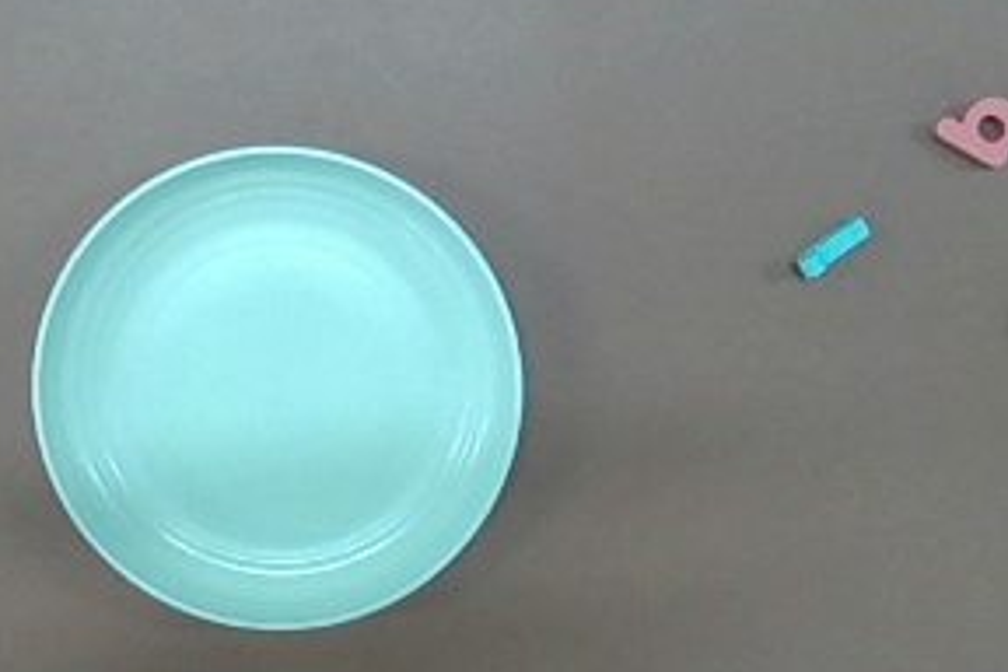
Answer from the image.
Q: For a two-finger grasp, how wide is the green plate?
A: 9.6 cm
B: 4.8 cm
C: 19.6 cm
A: C
